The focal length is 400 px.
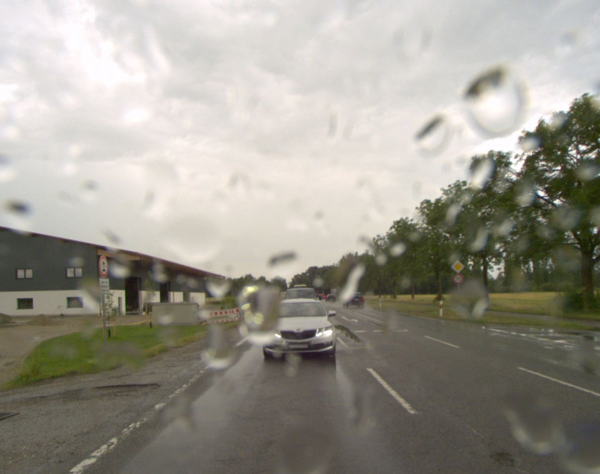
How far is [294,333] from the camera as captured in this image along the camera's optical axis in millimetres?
8914

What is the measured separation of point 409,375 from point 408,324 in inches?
495

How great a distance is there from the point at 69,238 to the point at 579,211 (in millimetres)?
47401

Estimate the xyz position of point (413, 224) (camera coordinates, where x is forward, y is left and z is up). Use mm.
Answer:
(46726, -13081, 1251)

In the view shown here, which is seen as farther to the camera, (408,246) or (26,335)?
(408,246)

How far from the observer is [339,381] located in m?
7.05

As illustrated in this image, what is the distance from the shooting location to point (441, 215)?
38914 millimetres

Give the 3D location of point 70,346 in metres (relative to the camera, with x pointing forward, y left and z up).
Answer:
(17.60, 10.47, -4.98)

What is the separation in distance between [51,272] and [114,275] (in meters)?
6.77

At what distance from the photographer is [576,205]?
20675 millimetres

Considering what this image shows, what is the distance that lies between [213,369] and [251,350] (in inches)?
117

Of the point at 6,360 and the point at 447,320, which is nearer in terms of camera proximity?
the point at 6,360

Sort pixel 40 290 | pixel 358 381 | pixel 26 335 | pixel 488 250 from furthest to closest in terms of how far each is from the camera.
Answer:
pixel 40 290
pixel 488 250
pixel 26 335
pixel 358 381

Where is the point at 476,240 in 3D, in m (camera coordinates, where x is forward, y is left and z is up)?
(35.59, -15.53, -0.46)

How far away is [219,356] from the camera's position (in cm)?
1082

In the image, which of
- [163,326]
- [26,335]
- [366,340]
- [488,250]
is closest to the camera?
[366,340]

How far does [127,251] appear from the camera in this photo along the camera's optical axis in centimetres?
4534

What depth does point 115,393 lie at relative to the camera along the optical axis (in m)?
7.03

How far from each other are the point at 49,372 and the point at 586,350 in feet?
49.8

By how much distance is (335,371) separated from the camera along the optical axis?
27.1ft

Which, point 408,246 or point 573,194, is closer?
point 573,194

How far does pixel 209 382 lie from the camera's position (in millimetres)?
7428

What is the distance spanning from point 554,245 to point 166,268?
6026 centimetres
